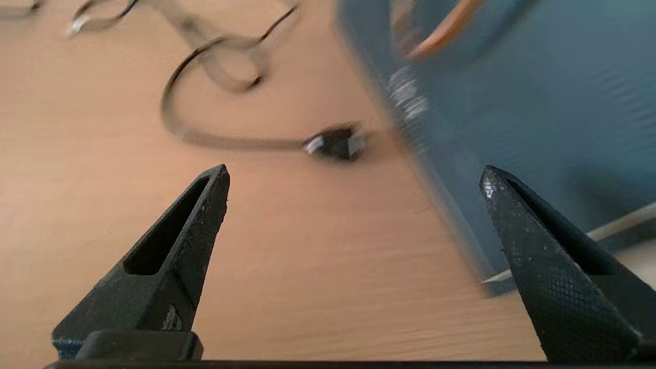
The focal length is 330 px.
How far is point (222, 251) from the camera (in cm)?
24.5
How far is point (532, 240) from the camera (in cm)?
8.7
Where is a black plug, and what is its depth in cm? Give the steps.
Location: (338, 142)
Opposite edges: (333, 127), (333, 158)
Apparent size = 158 − 127 = 31 px
Actual size ≈ 2.7 cm
Distance = focal length × actual size / apparent size = 330 × 2.7 / 31 = 28.7 cm
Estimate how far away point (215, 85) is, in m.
0.325
